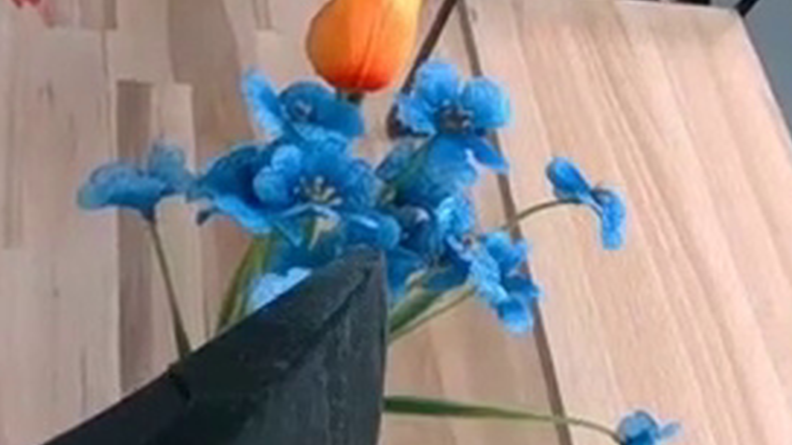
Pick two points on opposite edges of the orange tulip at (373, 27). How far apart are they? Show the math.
Real size ≈ 3.1 cm
Edge pixels: (322, 10), (415, 41)
Size in pixels = √((415 - 322)² + (41 - 10)²) = 98 px
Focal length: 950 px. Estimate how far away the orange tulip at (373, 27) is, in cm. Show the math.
Depth = focal length × real size / size in pixels = 950 × 3.1 / 98 = 30.1 cm
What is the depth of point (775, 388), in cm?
46.4
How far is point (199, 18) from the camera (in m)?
0.640
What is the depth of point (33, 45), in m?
0.580
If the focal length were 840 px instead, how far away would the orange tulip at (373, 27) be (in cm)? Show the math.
Depth = focal length × real size / size in pixels = 840 × 3.1 / 98 = 26.6 cm
